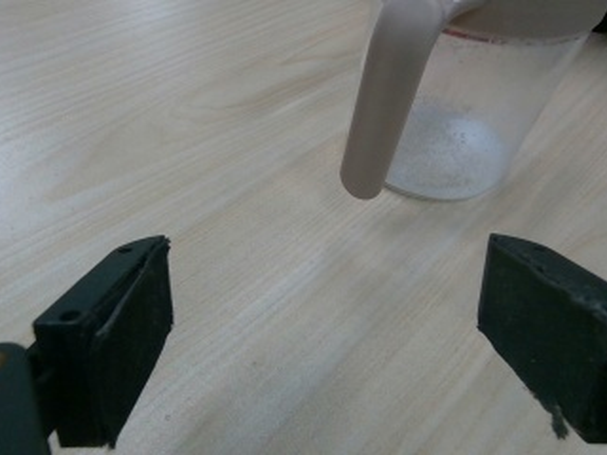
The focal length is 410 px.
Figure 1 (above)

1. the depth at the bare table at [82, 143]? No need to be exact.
20 centimeters
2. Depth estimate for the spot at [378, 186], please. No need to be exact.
15 centimeters
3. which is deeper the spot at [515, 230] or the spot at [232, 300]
the spot at [515, 230]
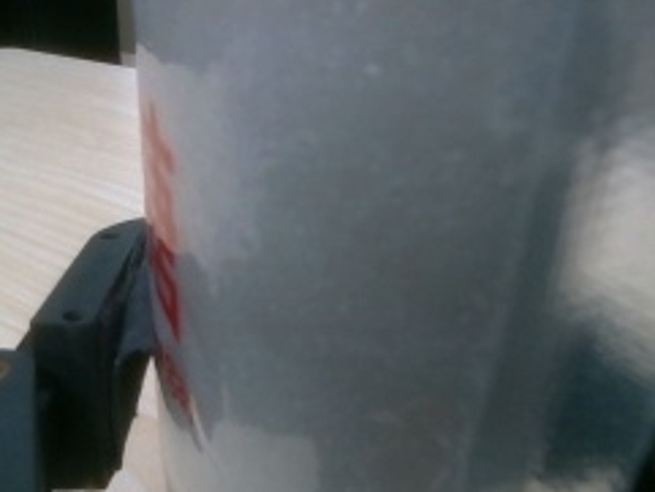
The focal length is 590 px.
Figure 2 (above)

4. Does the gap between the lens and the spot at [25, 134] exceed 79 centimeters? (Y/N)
N
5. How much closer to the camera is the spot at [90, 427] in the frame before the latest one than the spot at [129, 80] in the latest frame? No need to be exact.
44 centimeters
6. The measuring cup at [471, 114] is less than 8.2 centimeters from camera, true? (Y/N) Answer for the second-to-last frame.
N
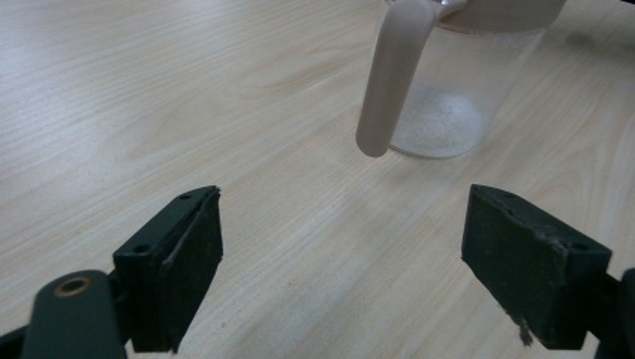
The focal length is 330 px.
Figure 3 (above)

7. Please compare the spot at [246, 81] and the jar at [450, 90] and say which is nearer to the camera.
the jar at [450, 90]
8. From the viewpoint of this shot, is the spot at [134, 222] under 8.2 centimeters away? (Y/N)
N
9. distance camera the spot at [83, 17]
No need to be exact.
28 centimeters
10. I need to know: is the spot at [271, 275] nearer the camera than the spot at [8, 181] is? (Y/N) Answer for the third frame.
Y
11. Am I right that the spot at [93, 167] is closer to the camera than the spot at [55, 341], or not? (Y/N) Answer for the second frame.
N
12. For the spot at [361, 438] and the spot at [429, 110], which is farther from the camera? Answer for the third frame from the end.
the spot at [429, 110]
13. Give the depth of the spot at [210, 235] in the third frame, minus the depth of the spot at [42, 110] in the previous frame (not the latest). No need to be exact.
-34 centimeters
